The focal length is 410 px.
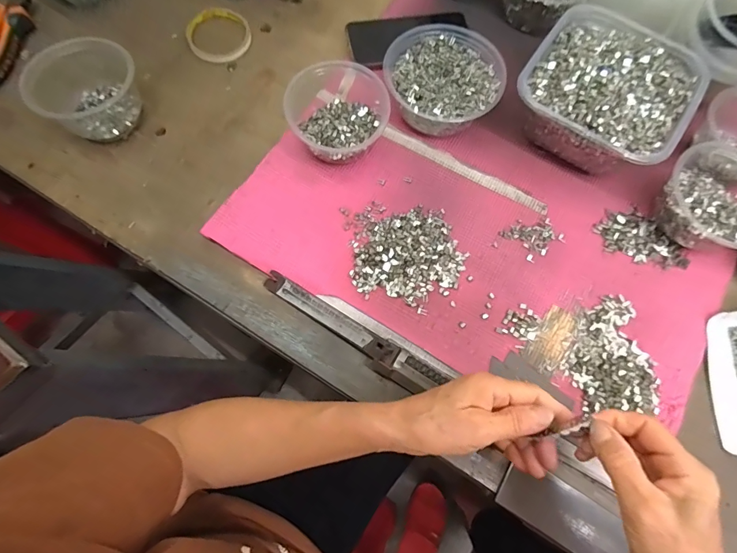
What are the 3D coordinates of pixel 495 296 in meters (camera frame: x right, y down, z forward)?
(0.135, 0.021, 0.432)

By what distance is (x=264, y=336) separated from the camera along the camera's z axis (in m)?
0.43

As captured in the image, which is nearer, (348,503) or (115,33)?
(348,503)

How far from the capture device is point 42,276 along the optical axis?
2.569 feet

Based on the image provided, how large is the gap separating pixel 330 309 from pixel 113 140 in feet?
1.08

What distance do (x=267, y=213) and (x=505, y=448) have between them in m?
0.34

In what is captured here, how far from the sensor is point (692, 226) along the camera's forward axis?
1.362 feet

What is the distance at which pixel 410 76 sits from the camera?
47.4cm

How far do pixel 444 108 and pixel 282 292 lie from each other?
0.27 meters

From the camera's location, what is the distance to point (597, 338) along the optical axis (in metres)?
0.42

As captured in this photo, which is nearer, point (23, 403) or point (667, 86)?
point (667, 86)

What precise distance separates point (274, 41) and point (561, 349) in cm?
53.0

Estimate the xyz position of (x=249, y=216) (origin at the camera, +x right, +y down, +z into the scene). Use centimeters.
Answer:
(-13.1, -6.6, 45.6)

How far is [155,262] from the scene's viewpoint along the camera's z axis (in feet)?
1.49

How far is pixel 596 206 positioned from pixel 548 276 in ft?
0.36

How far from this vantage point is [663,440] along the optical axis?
27.0 cm

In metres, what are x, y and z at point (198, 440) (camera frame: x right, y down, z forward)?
(-0.139, 0.134, 0.332)

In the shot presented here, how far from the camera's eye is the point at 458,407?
0.968ft

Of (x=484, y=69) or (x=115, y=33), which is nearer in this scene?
(x=484, y=69)

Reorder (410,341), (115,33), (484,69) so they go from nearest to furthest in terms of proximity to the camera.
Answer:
(410,341) < (484,69) < (115,33)

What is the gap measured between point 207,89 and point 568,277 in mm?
492

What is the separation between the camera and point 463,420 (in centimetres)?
28.9

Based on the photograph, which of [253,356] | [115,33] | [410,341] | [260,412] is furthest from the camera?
[253,356]
